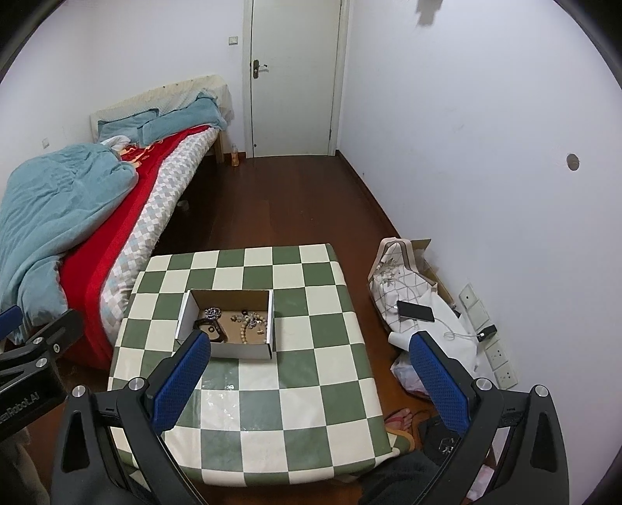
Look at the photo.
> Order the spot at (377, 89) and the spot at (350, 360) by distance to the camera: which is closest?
the spot at (350, 360)
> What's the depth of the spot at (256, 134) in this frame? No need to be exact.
roughly 2065 millimeters
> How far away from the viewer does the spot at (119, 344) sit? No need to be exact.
roughly 402 millimeters
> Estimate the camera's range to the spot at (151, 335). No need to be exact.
roughly 436 millimeters
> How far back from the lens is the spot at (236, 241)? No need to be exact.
roughly 1332 millimeters
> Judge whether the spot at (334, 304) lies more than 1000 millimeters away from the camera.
nope
